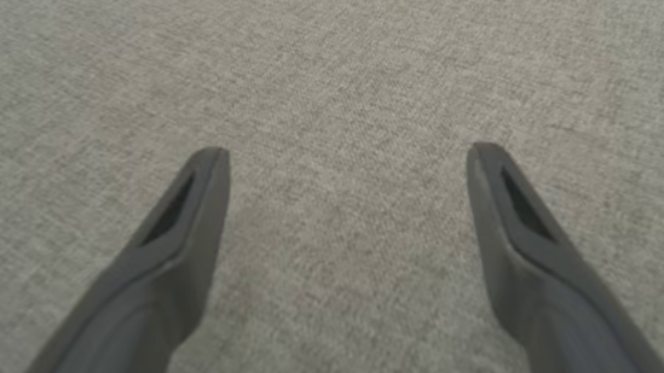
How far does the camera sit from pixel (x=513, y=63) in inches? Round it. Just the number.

6

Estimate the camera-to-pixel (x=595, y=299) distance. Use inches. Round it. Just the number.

3

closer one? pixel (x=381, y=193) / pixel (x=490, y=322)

pixel (x=490, y=322)

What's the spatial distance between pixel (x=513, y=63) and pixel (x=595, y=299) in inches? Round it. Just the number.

4

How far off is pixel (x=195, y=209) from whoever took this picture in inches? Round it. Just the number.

4

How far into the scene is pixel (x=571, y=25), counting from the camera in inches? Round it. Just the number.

6

